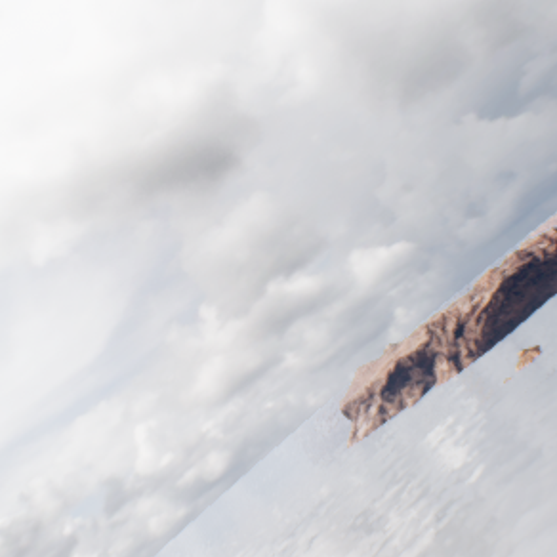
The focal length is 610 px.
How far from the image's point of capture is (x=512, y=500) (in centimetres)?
8928

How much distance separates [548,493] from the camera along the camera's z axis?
3290 inches

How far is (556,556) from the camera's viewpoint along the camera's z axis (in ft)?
231

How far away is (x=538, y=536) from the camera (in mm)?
76070
